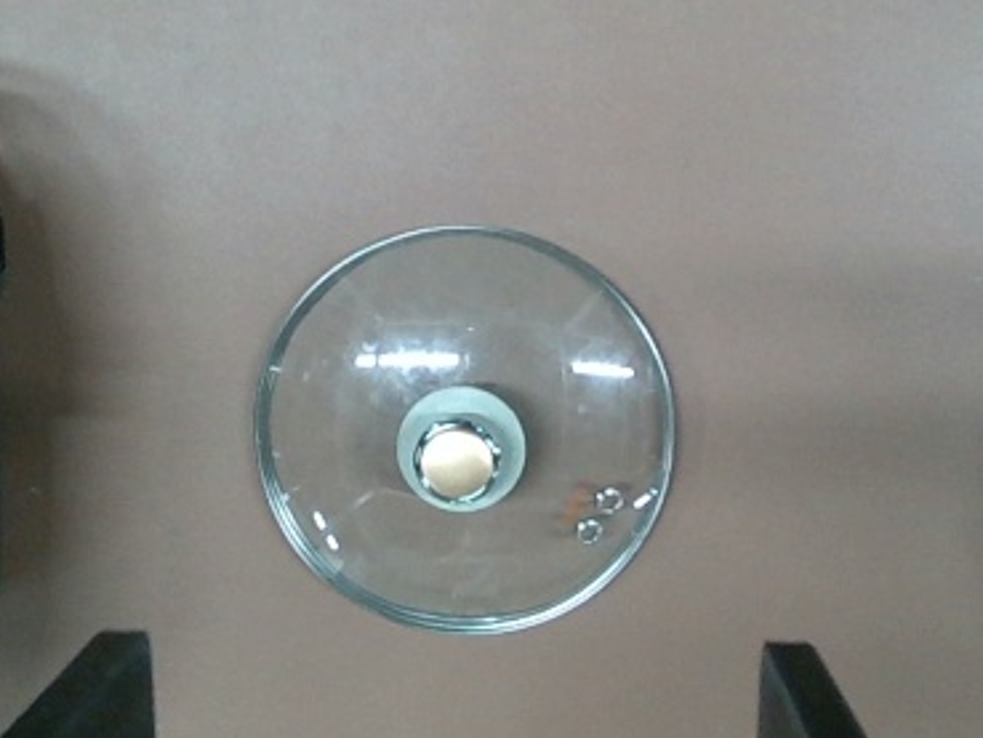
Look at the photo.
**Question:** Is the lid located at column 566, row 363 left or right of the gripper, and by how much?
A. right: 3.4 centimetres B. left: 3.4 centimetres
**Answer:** A. right: 3.4 centimetres

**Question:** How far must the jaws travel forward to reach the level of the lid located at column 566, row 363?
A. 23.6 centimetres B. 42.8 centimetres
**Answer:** B. 42.8 centimetres

